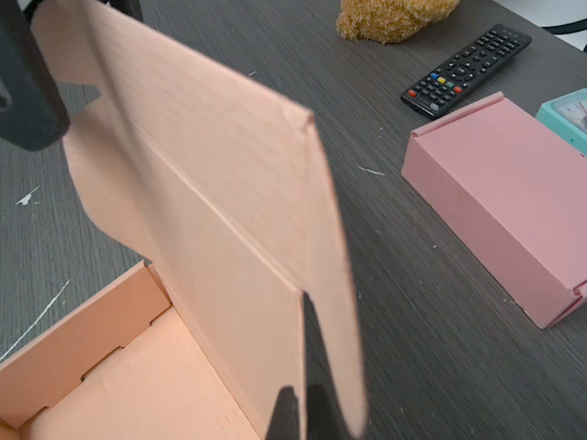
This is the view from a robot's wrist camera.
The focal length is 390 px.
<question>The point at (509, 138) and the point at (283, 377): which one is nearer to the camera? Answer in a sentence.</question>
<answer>Comparing the point at (509, 138) with the point at (283, 377), the nearer to the camera is the point at (283, 377).</answer>
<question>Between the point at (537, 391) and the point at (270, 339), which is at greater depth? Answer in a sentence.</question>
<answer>Comparing how far the point at (537, 391) and the point at (270, 339) are from the camera, the farther is the point at (537, 391).</answer>
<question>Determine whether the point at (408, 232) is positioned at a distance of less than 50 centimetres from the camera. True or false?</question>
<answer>True.</answer>
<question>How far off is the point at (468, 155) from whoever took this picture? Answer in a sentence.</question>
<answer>In this image, the depth of the point at (468, 155) is roughly 29 centimetres.</answer>
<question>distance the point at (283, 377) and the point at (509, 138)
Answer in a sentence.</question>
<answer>The vector from the point at (283, 377) to the point at (509, 138) has a length of 28 centimetres.</answer>
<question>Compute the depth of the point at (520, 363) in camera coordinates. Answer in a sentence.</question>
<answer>The scene depth at the point at (520, 363) is 24 centimetres.</answer>
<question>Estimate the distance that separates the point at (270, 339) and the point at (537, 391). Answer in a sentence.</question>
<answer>A string stretched from the point at (270, 339) to the point at (537, 391) would measure 21 centimetres.</answer>
